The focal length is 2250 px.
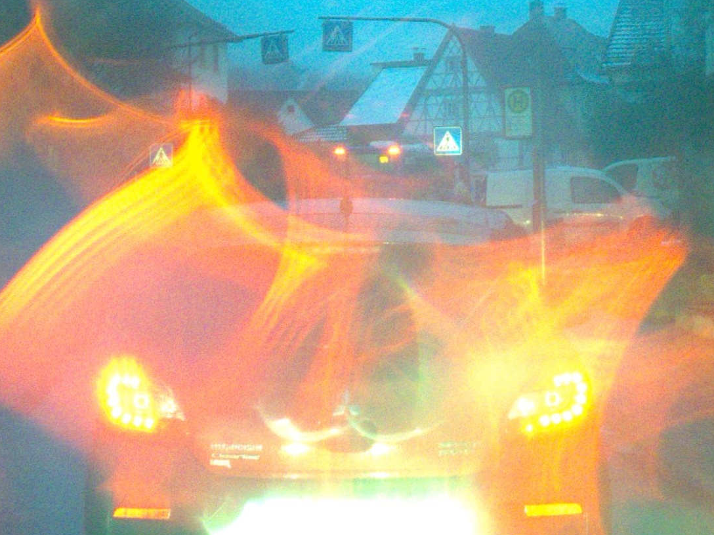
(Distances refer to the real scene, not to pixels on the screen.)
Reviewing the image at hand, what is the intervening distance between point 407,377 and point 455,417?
180 millimetres

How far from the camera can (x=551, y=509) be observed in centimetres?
634

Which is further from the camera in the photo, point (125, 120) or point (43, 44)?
point (125, 120)

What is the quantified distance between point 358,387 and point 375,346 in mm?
126

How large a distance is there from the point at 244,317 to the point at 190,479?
0.49 m

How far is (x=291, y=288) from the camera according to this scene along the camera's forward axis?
6479mm

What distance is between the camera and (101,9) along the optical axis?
4565 cm

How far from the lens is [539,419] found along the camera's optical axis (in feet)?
21.2

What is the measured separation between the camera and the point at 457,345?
640 centimetres

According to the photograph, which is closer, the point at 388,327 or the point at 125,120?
the point at 388,327

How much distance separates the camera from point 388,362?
6459 mm

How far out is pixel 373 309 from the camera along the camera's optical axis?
6428mm

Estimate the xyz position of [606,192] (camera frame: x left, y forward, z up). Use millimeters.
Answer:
(-4982, 44855, 1493)

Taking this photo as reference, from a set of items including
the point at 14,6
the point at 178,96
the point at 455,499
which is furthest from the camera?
the point at 178,96

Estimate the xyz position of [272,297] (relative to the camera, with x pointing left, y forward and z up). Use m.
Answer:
(0.24, 6.52, -0.09)

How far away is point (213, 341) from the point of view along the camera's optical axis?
21.7 feet

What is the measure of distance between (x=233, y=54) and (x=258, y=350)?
64.2 m

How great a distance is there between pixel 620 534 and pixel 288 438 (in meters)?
0.98

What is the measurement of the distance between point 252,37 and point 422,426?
64276mm

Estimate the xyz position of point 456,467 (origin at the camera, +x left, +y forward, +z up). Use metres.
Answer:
(-0.28, 6.37, -0.56)

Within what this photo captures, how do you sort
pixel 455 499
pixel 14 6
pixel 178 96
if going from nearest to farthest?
pixel 455 499 → pixel 14 6 → pixel 178 96

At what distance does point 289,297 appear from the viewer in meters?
6.51

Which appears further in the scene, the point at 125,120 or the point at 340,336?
the point at 125,120
